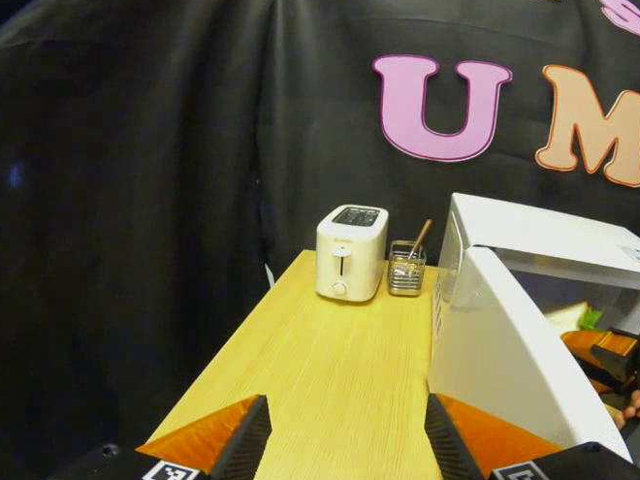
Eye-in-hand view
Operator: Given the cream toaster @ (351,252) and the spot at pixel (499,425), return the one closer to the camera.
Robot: The spot at pixel (499,425) is nearer.
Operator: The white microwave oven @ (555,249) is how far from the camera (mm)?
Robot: It's about 295 mm away.
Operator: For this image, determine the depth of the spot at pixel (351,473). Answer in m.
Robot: The depth is 0.253 m.
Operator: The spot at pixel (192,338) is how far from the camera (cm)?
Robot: Looks like 67.6 cm.
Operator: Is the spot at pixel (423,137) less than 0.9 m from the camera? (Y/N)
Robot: Y
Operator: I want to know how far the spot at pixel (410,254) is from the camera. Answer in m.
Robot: Somewhere near 0.665 m.
